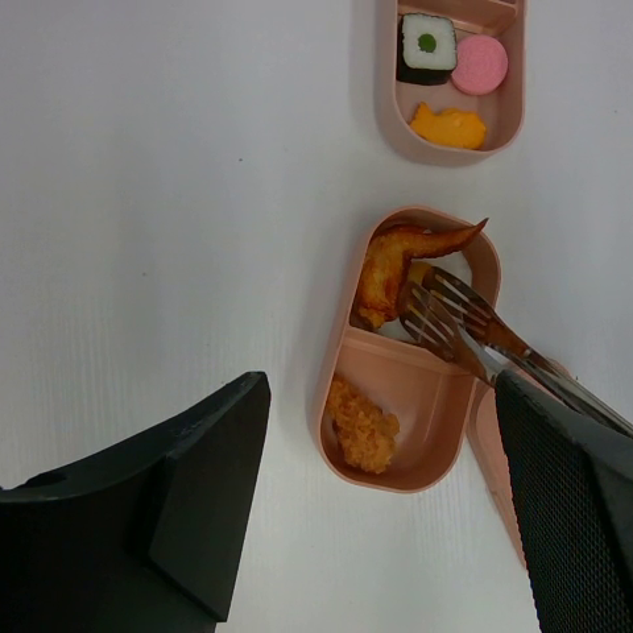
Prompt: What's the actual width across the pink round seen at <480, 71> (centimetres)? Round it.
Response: roughly 4 cm

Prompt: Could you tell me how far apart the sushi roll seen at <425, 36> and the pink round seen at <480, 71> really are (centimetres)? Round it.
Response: roughly 5 cm

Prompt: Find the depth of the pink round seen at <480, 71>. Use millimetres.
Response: roughly 380 mm

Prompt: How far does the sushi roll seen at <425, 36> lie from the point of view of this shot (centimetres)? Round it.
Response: roughly 36 cm

